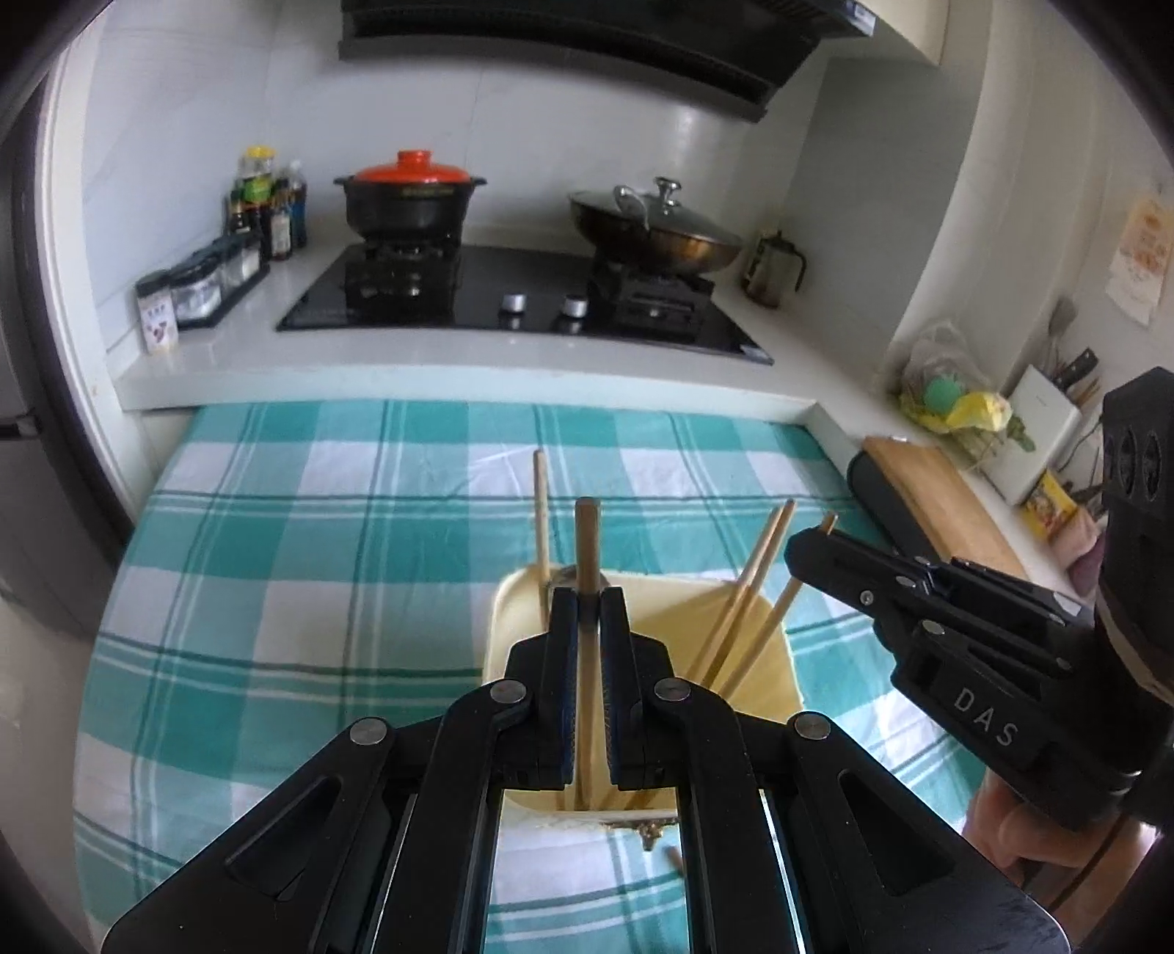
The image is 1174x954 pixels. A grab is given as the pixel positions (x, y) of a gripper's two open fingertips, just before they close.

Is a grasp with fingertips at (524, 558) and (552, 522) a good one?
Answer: No

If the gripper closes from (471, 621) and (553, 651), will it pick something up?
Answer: No

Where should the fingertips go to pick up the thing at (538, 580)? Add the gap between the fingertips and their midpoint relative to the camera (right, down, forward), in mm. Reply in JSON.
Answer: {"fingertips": [[511, 536], [566, 544]], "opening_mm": 31, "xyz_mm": [-24, 30, 245]}

